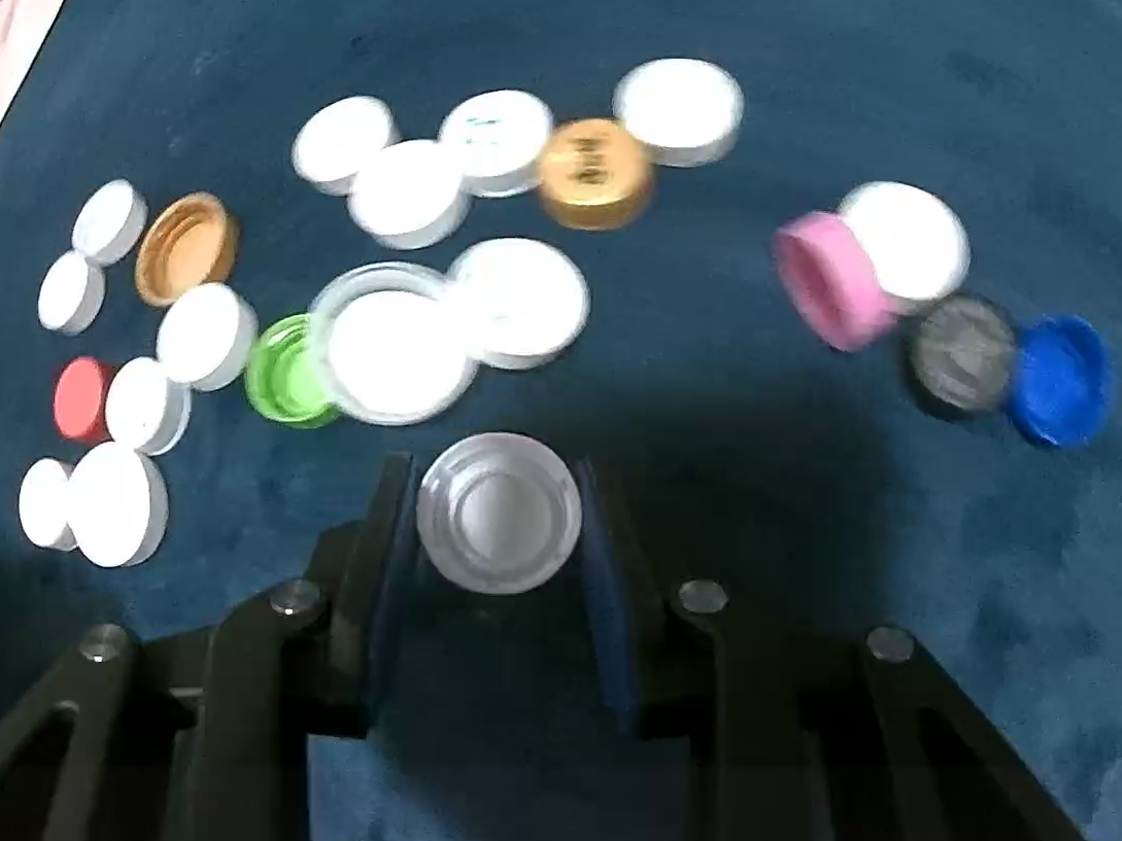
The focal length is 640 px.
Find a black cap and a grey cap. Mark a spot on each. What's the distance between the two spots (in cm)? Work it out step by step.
Black cap: at (960, 351), depth ≈ 11.3 cm
Grey cap: at (500, 511), depth ≈ 11.4 cm
Difference across the image ≈ 10.8 cm
Depth difference = 11.4 − 11.3 = 0.1 cm
Total distance = √(difference across the image² + depth difference²) = √(10.8² + 0.1²) = 10.8 cm
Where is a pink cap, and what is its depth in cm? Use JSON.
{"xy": [824, 279], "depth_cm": 12.4}
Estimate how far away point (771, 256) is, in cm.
14.6
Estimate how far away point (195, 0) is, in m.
0.270
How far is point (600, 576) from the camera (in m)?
0.092
